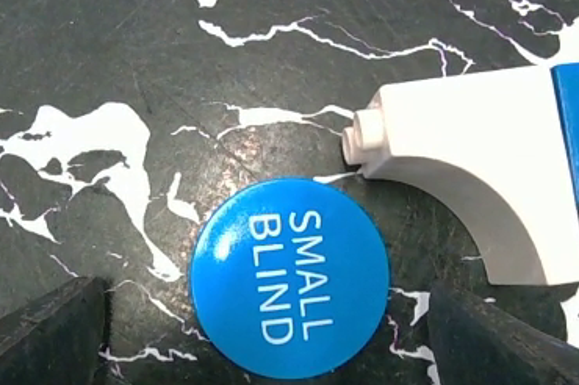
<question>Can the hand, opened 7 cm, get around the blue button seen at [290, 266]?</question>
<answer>yes</answer>
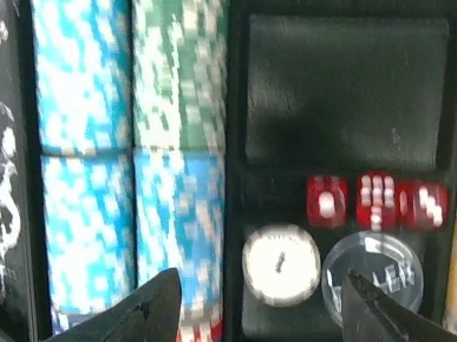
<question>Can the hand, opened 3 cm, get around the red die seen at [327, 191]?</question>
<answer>yes</answer>
